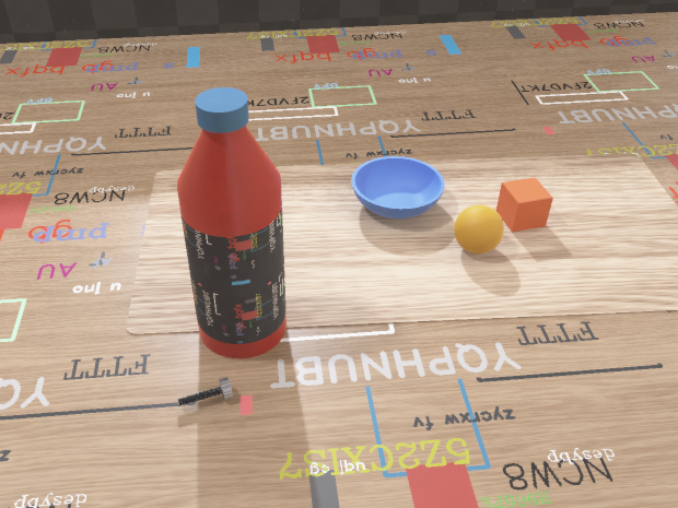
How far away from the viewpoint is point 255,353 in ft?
1.633

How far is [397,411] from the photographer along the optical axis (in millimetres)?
468

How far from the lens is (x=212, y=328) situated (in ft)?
1.589

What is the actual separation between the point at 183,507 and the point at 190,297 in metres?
0.178

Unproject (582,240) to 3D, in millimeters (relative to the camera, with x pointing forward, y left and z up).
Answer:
(608, -204, 11)

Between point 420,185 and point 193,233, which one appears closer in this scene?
point 193,233

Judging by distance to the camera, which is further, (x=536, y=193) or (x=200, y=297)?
(x=536, y=193)

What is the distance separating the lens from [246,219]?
16.60 inches

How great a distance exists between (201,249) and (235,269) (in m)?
0.024

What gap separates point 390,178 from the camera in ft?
2.161

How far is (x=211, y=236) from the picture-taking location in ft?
1.404

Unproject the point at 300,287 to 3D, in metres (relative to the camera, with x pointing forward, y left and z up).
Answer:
(0.556, 0.031, -0.027)

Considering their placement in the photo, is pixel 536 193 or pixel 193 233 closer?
pixel 193 233

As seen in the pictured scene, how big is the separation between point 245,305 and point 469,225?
0.202 meters

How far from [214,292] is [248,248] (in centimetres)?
4.4

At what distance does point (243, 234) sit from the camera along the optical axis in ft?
1.404

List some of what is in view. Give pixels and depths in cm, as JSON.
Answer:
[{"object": "ball", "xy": [479, 228], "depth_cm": 56.5}, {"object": "cube", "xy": [524, 204], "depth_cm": 59.8}, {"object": "bottle", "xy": [233, 231], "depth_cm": 42.5}, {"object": "bowl", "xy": [397, 186], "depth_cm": 65.7}]

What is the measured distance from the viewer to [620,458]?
1.464 feet
